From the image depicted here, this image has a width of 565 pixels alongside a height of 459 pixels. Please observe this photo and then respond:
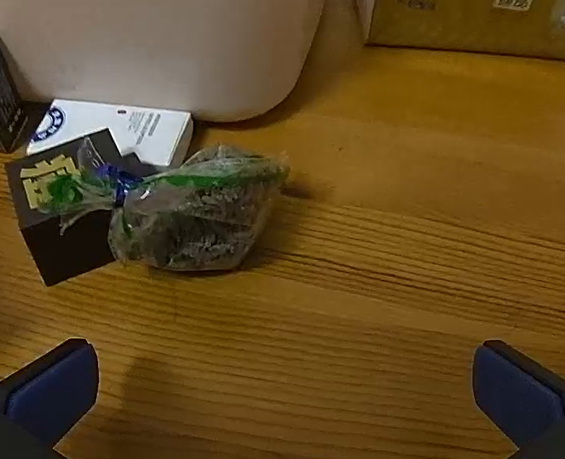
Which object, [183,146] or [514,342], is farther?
[183,146]

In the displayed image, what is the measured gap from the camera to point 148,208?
0.524 feet

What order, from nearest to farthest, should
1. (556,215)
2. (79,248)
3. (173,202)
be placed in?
(173,202) → (79,248) → (556,215)

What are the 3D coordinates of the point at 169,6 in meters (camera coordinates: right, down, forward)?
(-0.038, -0.074, 0.185)

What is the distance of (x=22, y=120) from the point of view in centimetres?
23.3

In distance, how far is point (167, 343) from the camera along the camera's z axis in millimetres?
179

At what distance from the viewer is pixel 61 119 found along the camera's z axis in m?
0.22

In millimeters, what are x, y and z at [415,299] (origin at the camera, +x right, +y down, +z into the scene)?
(44, 24, 193)

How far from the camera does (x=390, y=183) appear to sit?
22.6 centimetres

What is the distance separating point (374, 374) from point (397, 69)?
15.8cm

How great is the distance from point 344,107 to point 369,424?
14.1 cm

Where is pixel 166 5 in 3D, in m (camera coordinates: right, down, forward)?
(-0.039, -0.074, 0.185)

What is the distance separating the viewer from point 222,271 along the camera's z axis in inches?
7.75

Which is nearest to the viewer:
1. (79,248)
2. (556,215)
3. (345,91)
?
(79,248)

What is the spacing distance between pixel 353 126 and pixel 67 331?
141 mm

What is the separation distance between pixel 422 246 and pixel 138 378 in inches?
4.23

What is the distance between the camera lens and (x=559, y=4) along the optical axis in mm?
256

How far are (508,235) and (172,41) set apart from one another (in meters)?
0.14

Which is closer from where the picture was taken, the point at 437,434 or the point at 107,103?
the point at 437,434

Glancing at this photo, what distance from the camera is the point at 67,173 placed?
179 mm

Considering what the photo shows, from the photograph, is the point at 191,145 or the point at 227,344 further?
the point at 191,145

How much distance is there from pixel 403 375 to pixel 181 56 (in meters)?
0.13

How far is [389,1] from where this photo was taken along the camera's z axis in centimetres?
26.0
